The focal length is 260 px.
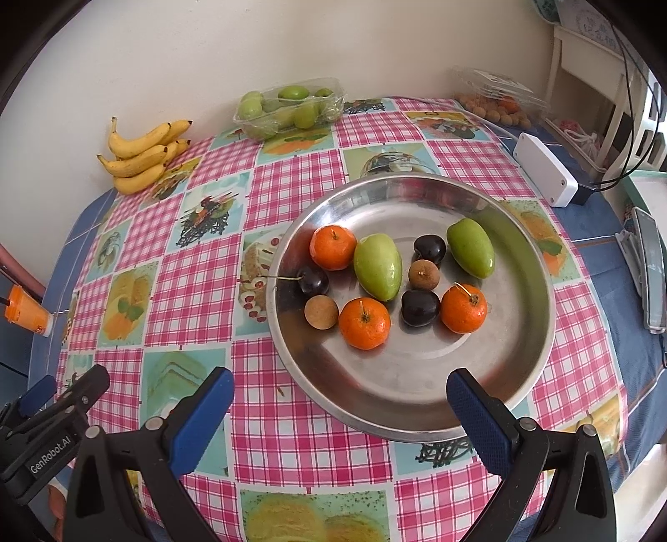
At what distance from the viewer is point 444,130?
311mm

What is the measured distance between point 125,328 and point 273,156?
1.015 feet

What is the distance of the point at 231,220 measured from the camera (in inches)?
11.05

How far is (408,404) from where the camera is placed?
0.167m

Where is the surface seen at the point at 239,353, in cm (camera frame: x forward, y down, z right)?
(20.4, 5.1, -8.4)

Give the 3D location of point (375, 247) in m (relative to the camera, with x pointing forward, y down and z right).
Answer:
(0.189, -0.034, 0.028)

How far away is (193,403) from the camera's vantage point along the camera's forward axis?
0.243 feet

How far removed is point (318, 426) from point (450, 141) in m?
0.387

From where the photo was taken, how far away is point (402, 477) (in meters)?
0.142

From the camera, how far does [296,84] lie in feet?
1.186

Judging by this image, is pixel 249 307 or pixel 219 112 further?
pixel 219 112

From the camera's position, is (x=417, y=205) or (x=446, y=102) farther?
(x=446, y=102)

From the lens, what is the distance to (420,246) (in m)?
0.206

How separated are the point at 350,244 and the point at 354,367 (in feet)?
0.316

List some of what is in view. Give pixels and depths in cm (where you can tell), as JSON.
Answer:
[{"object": "round steel plate", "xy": [417, 409], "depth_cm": 16.2}, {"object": "white box", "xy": [546, 169]}]

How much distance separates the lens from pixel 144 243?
0.981 ft

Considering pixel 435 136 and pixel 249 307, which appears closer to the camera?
pixel 249 307

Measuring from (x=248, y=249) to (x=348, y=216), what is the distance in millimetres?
108
